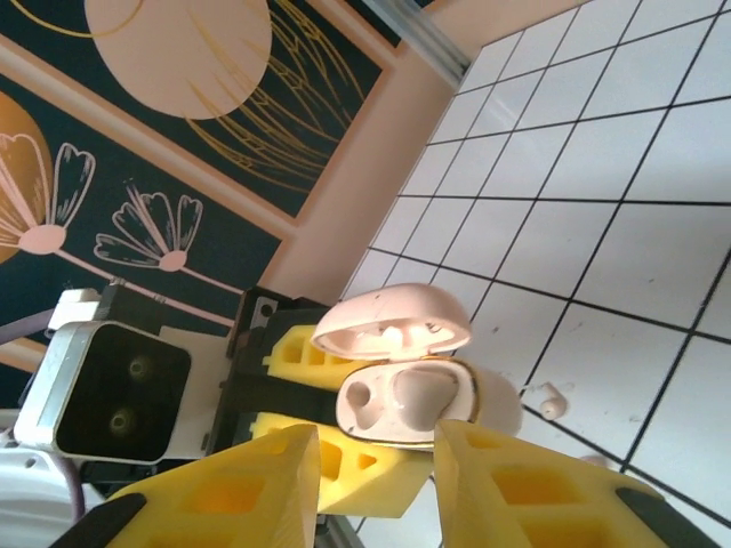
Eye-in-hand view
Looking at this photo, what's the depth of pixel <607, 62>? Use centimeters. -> Roughly 50.0 cm from the viewpoint.
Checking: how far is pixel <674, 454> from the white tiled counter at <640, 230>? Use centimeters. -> I'd say 18.0 cm.
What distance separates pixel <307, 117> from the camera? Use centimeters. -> About 75.3 cm from the camera.
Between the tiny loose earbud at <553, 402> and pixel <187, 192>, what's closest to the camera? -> the tiny loose earbud at <553, 402>
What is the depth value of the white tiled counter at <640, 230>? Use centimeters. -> 37.0 cm, roughly.
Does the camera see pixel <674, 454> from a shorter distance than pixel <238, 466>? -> No.
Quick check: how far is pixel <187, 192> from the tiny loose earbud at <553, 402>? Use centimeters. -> They're about 59.0 cm apart.
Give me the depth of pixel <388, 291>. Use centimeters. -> Around 11.8 cm.
